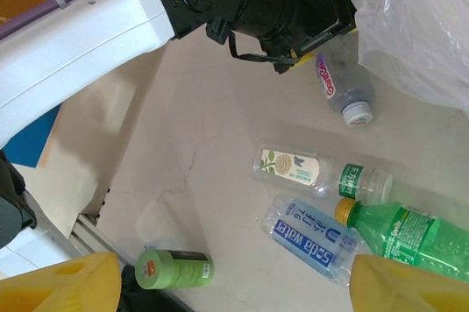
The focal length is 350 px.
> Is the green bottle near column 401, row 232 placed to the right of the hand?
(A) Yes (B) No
A
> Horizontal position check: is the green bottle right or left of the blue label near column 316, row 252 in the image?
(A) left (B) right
B
